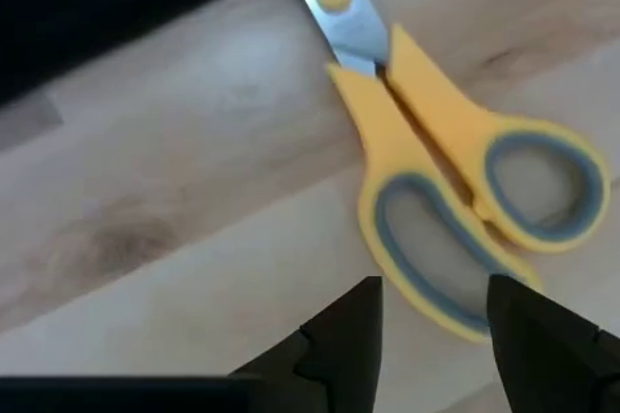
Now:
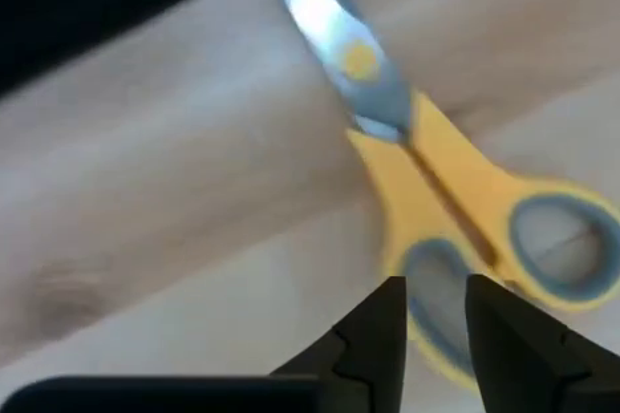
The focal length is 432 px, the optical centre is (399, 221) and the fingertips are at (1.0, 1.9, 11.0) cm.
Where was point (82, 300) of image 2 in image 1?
[152, 234]
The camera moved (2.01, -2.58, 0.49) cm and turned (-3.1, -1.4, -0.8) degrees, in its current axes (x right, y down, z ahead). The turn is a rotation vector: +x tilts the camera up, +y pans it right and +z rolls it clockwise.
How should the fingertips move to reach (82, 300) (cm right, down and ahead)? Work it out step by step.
Same point in image 1: (152, 234)
Lens distortion: small
Corrected for the turn = (152, 234) rotated by (3.1, 1.4, 0.8) degrees = (166, 207)
Shift in y = 207 − 300 = -93 px
Pixels from centre = 207 − 221 = -14 px
Depth = (focal length × move down − pixels from centre × move ahead) ÷ shift = (432 × (-2.58) − (-14) × 0.49) ÷ (-93) = (-1114.56 − (-6.86)) ÷ (-93) = -1107.7 ÷ (-93) = 11.9 cm
Right of the camera = (x − centre x) × depth ÷ focal length = (82 − 399) × 11.9 ÷ 432 = -8.7 cm
Down from the camera = (y − centre y) × depth ÷ focal length = (300 − 221) × 11.9 ÷ 432 = 2.2 cm
From the fingertips = (right, down, depth) − fingertips = (-8.7, 2.2, 11.9) − (1.0, 1.9, 11.0) = (-9.7, 0.3, 0.9) cm
Between the fingers? no
